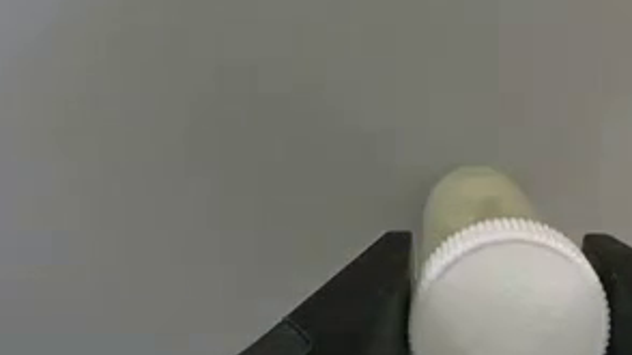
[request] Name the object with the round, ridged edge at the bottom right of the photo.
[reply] A bottle with a screw cap
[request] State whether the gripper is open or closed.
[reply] The gripper is closed around an object, with its fingers held apart by it.
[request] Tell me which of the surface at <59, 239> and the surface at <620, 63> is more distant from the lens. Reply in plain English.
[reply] That would be the surface at <59, 239>.
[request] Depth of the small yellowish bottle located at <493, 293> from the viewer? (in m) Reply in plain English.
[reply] Close to 0.085 m.
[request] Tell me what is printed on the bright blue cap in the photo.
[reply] The cap is white rather than blue, and no printing is visible on it.
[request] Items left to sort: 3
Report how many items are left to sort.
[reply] There are 3 items left to sort.
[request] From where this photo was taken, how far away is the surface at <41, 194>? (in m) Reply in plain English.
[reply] About 0.168 m.
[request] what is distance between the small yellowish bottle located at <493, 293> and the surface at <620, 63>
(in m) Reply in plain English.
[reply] ~0.078 m
